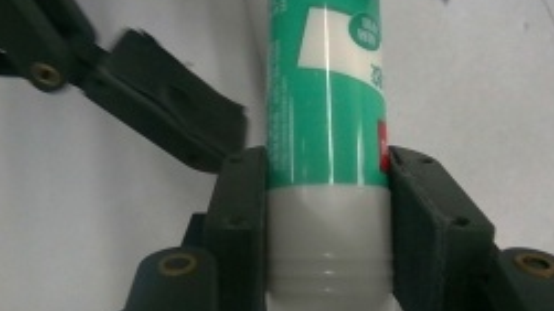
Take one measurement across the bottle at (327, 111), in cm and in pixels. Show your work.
Real size ~ 2.0 cm
Edge pixels: (268, 113), (385, 110)
Size in the image = sqrt((385 - 268)**2 + (113 - 110)**2) = 117 px
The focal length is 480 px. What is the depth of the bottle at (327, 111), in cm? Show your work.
Distance from the camera = focal length * real size / size in the image = 480 * 2.0 / 117 = 8.2 cm
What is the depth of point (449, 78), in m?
0.15
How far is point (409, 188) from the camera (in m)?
0.08
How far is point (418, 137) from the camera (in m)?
0.14
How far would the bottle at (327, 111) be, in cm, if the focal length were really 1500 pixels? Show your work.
Distance from the camera = focal length * real size / size in the image = 1500 * 2.0 / 117 = 25.6 cm
